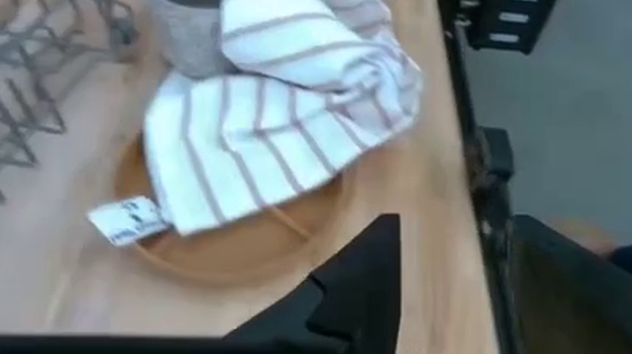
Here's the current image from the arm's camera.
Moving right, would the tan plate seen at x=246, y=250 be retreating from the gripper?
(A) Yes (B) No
B
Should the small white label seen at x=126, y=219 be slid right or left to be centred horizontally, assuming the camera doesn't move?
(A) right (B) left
A
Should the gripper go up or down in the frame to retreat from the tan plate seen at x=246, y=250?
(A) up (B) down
A
